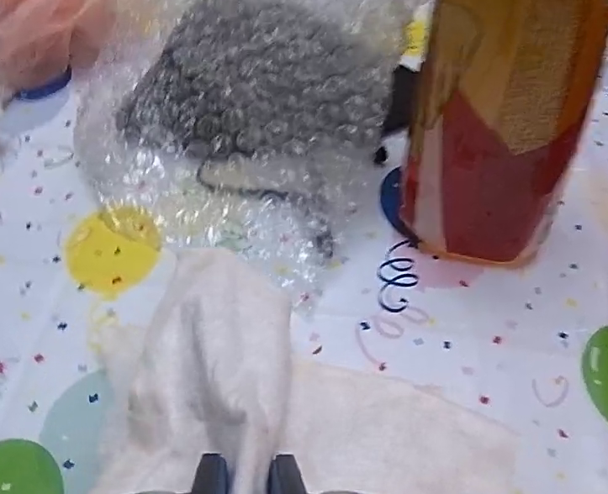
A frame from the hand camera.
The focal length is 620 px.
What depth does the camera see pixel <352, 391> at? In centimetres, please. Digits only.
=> 18.8
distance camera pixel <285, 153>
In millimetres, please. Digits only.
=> 276
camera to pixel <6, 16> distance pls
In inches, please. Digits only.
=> 12.2
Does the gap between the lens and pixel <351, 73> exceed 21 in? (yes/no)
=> No
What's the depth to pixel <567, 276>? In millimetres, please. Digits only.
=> 256
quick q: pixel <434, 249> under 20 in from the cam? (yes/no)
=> Yes
